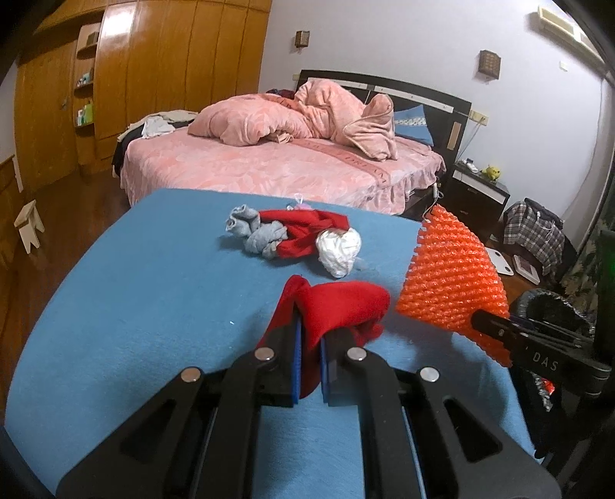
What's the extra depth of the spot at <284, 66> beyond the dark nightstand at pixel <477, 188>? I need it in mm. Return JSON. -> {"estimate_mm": 1029}
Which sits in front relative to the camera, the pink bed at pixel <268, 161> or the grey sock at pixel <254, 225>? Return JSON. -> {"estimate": "grey sock"}
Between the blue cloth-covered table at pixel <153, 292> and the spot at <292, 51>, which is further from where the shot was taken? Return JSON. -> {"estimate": "spot at <292, 51>"}
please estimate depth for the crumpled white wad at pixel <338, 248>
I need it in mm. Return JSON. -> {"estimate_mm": 251}
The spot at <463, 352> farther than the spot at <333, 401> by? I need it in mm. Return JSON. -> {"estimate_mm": 139}
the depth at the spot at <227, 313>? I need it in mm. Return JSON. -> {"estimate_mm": 212}
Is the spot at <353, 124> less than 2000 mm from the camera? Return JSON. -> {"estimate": true}
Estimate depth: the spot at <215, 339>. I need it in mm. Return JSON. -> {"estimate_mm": 187}
